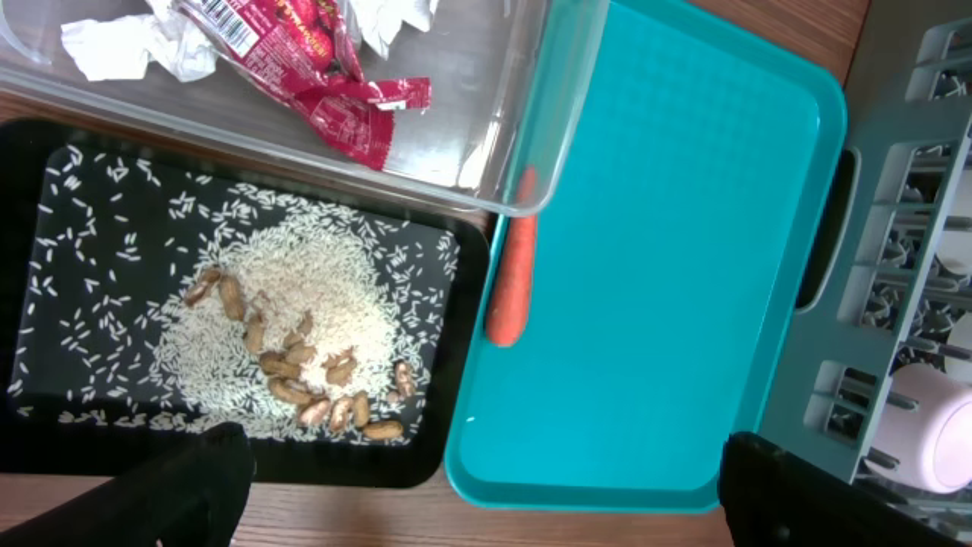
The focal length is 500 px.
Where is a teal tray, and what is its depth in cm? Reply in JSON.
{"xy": [602, 409], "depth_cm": 42.0}
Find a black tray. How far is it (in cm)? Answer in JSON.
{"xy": [46, 447], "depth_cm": 29.0}
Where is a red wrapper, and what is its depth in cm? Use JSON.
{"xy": [284, 40], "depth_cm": 26.8}
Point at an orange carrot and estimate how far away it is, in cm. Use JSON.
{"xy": [514, 275], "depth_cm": 35.2}
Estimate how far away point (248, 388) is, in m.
0.325
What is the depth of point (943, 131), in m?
0.379
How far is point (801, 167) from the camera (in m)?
0.447
